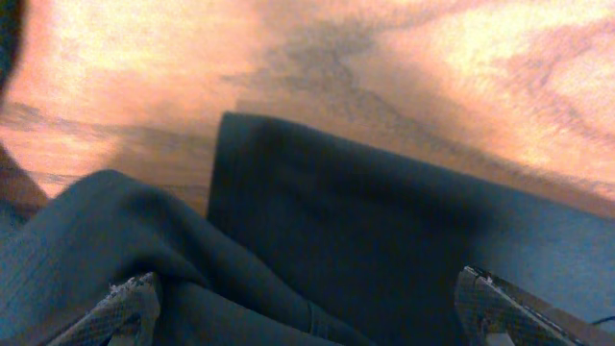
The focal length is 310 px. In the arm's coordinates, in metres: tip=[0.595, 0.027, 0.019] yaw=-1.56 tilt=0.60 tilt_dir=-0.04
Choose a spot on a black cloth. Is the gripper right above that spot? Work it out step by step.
Black cloth: at (342, 232)
Going straight down, the gripper lands at: (305, 271)
Gap right in the image ≈ 0.014 m
Gap up in the image ≈ 0.015 m
Image right, in the arm's axes = (cos(yaw), sin(yaw)) = (cos(-1.56), sin(-1.56)) = (0.011, -1.000)
Image up, in the arm's axes = (-sin(yaw), cos(yaw)) = (1.000, 0.011)
Move = gap right * image right + gap up * image up = 0.014 * (0.011, -1.000) + 0.015 * (1.000, 0.011) = (0.015, -0.014) m
Target = tip + move = (0.595, 0.027) + (0.015, -0.014) = (0.610, 0.013) m
Length of the move = sqrt(0.015^2 + (-0.014)^2) = 0.021 m
Lined up (within 0.02 m)? 0.021 >= 0.02, so no
